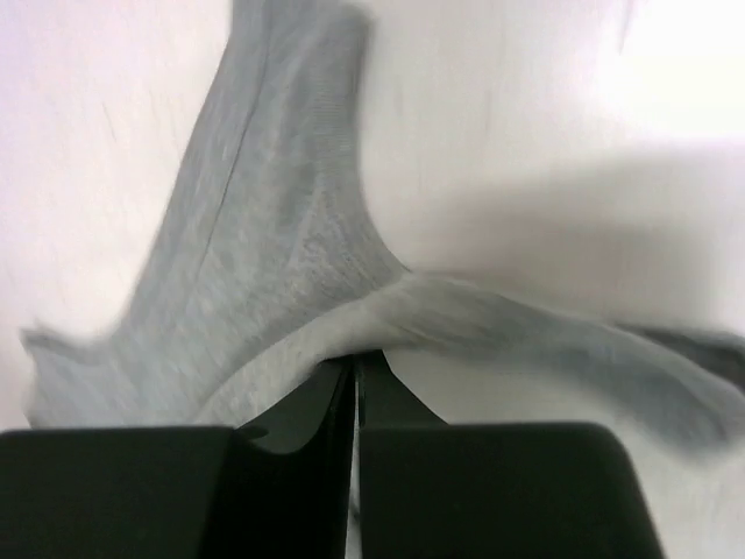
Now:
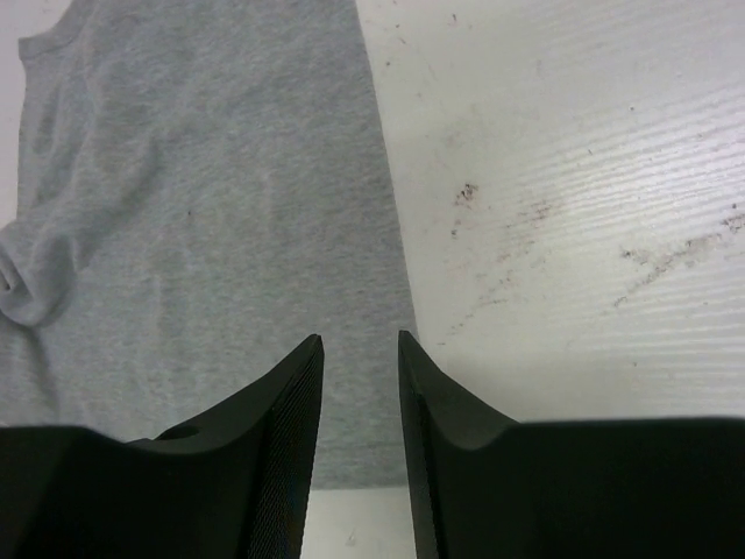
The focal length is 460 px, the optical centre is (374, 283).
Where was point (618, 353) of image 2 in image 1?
out of view
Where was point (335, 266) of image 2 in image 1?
hidden
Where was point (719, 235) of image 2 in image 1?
out of view
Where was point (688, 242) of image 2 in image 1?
out of view
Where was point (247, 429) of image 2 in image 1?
on the gripper
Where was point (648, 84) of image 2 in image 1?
out of view
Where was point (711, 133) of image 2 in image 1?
out of view
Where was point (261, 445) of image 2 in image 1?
on the gripper
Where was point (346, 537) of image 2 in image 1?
out of view
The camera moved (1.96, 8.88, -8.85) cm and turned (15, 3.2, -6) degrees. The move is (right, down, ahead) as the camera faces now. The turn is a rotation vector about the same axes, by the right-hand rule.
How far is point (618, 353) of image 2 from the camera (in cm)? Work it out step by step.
Match in image 1: out of view, so can't triangulate
Estimated depth: about 17.3 cm
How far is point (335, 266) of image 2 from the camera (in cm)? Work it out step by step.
Match in image 1: hidden, so can't triangulate
Estimated depth: about 22.7 cm
